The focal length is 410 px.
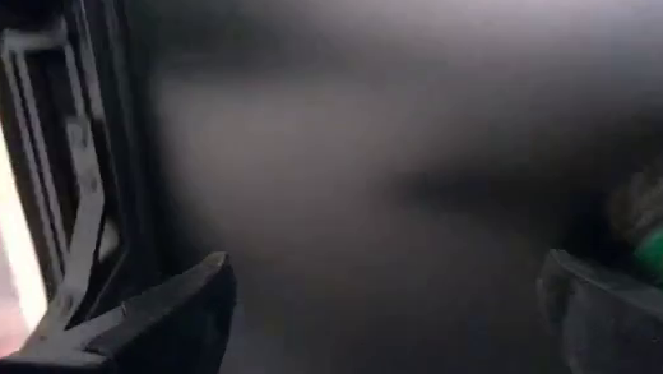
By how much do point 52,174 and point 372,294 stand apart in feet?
0.586

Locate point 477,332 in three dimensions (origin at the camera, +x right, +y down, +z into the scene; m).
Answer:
(0.056, 0.055, 0.152)

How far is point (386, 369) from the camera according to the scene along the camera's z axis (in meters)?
0.181

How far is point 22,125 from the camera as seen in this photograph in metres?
0.223

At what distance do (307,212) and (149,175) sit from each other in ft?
0.325

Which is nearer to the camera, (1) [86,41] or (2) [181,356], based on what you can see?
(2) [181,356]

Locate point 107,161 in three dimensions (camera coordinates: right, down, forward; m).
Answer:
(-0.107, -0.012, 0.203)

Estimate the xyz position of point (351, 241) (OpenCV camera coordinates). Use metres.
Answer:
(0.008, 0.023, 0.173)

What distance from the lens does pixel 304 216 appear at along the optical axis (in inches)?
7.20

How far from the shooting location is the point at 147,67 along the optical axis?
0.209 meters

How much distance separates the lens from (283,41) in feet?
0.541

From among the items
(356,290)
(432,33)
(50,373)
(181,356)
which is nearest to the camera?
(50,373)

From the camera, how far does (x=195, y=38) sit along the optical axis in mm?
189

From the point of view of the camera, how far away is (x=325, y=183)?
172 mm

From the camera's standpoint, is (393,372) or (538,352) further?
(393,372)

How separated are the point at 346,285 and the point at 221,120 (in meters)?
0.094

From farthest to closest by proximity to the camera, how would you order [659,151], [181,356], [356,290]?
[356,290]
[659,151]
[181,356]

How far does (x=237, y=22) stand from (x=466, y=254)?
5.12 inches

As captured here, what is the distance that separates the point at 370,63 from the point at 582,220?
0.087 m

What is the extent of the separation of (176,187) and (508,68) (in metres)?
0.173

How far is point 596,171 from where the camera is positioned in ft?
0.389

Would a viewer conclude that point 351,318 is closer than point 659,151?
No

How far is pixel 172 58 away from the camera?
0.200 metres
